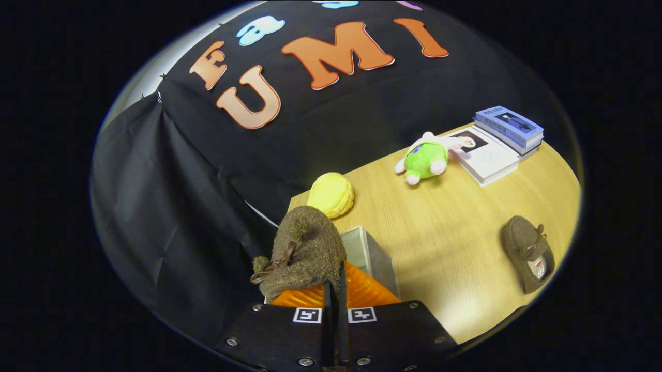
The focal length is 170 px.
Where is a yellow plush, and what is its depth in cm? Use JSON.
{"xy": [331, 194], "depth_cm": 48.3}
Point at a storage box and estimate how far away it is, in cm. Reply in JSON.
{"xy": [372, 256], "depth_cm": 20.9}
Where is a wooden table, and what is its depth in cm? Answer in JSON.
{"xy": [445, 248], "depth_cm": 28.4}
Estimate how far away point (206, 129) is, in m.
0.633
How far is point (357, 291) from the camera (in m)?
0.093
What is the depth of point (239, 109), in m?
0.585
